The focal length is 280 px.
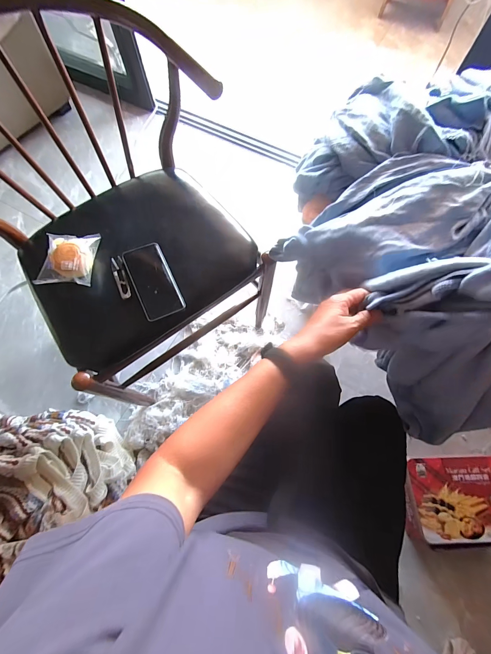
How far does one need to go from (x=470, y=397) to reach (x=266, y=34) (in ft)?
6.40

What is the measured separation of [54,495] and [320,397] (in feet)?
2.23

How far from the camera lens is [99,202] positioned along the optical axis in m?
0.65

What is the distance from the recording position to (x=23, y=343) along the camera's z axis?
3.093 ft

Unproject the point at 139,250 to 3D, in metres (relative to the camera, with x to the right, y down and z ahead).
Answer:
(-0.214, -0.156, 0.575)

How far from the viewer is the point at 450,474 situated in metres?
0.72

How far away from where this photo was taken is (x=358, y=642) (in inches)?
8.22

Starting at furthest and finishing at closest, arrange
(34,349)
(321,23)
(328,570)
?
(321,23), (34,349), (328,570)

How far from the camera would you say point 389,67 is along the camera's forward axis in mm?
1405

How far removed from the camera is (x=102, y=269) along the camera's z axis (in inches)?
22.49

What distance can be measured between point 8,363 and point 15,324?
135 millimetres

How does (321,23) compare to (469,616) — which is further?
(321,23)

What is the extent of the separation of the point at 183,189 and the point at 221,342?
0.47m

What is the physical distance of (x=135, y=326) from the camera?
1.869 feet

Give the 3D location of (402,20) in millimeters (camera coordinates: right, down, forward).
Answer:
(742, -1449, 1342)

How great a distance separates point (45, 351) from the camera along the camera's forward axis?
3.064ft

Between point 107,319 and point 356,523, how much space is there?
0.58 metres

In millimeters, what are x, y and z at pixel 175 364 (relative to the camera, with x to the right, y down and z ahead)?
(-227, 122, 923)

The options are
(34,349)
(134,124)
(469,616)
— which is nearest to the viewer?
(469,616)

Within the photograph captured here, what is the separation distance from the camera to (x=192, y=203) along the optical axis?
63.3 cm

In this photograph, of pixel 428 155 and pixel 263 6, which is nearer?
pixel 428 155

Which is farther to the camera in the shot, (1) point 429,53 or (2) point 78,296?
(1) point 429,53
